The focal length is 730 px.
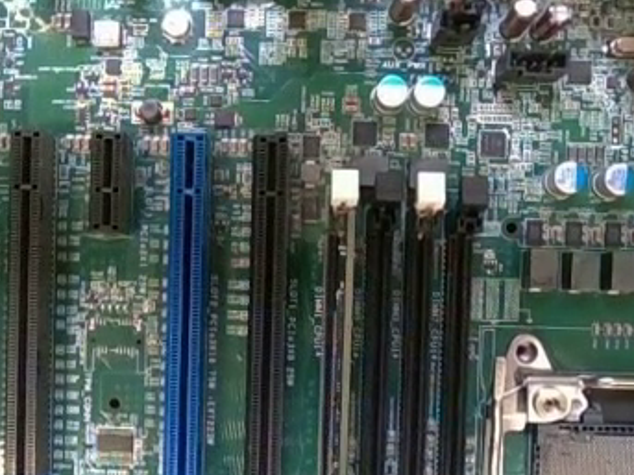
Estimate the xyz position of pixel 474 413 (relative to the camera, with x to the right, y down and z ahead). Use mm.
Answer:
(41, 46, 188)

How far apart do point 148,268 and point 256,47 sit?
64 millimetres

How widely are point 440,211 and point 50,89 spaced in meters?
0.11

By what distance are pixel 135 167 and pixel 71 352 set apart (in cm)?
5.2

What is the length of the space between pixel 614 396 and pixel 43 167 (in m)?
0.16

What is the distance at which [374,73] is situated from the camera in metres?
0.20

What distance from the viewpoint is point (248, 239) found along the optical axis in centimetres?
19.1

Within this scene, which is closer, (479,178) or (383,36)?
(479,178)

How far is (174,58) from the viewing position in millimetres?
194

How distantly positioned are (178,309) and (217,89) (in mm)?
58

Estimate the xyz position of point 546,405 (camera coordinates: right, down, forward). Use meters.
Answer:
(0.059, 0.043, 0.186)

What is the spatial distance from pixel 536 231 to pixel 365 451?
0.07 metres

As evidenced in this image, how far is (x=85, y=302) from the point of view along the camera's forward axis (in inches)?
7.41

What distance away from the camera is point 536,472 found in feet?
0.61

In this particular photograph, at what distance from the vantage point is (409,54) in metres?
0.20

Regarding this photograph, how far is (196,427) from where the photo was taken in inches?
7.06

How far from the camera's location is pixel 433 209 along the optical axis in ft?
0.58

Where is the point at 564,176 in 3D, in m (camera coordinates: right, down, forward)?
(0.061, -0.015, 0.186)

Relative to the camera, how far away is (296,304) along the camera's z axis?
7.47 inches
